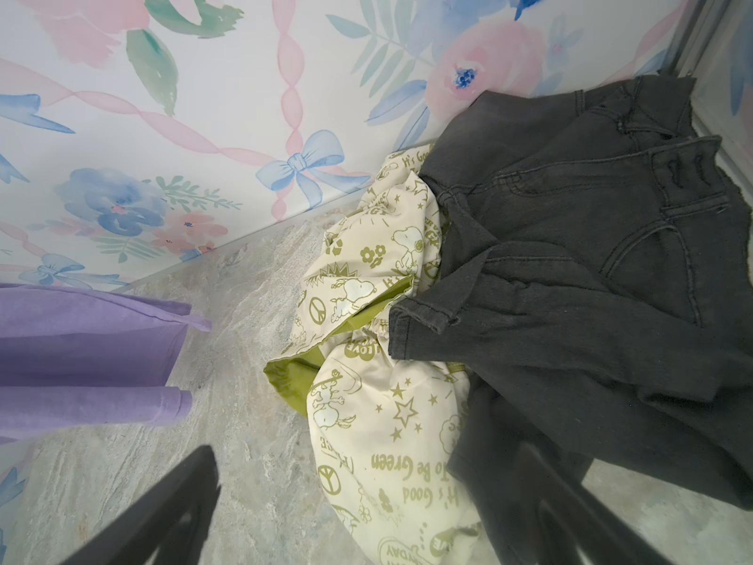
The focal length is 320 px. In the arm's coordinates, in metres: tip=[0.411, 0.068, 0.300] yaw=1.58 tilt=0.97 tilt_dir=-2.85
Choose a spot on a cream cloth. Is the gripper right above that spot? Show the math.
Cream cloth: at (369, 273)
Going straight down, the gripper lands at: (457, 451)
Offset right in the picture ≈ -0.069 m
Offset up in the picture ≈ 0.158 m
Picture right, in the arm's axes = (cos(yaw), sin(yaw)) = (cos(1.58), sin(1.58)) = (-0.009, 1.000)
Picture up, in the arm's axes = (-sin(yaw), cos(yaw)) = (-1.000, -0.009)
Move = offset right · picture right + offset up · picture up = -0.069 · (-0.009, 1.000) + 0.158 · (-1.000, -0.009) = (-0.157, -0.070) m
Goal = tip + move = (0.411, 0.068) + (-0.157, -0.070) = (0.254, -0.002) m
Distance to move = √((-0.157)² + (-0.070)²) = 0.172 m
Lined up (within 0.02 m)? 0.172 ≥ 0.02, so no
